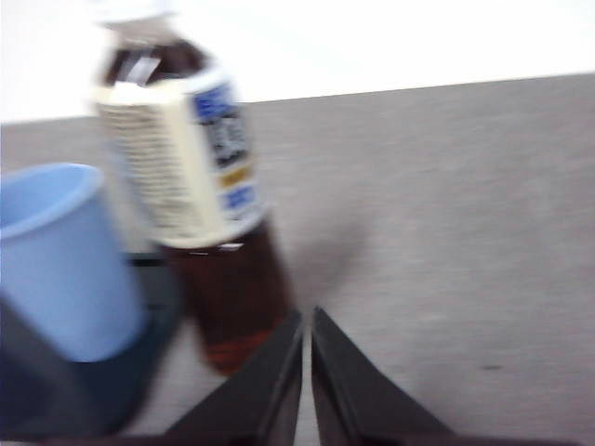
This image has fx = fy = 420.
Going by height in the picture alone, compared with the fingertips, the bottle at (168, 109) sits higher.
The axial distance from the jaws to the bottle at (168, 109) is 6.4 centimeters.
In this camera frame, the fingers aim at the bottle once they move up.
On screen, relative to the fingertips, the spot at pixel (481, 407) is lower.
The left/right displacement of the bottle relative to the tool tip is 5.4 centimeters left.
